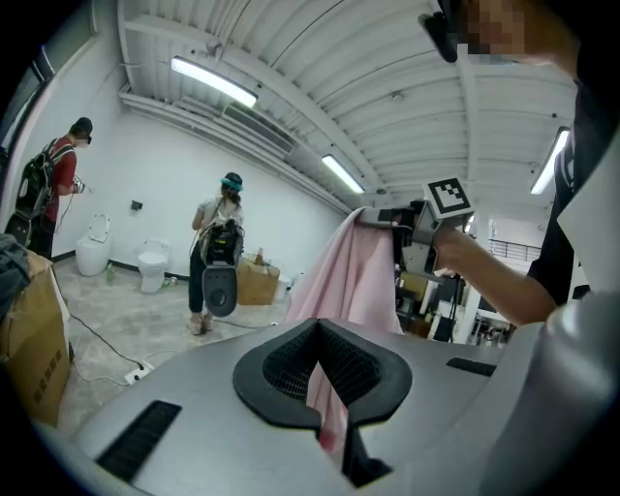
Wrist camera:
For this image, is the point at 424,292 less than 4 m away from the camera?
Yes
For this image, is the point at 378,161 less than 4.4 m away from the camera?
Yes
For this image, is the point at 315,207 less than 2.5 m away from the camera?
No
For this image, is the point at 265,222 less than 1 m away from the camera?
No
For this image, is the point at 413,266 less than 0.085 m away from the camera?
No
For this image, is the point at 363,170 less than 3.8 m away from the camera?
Yes
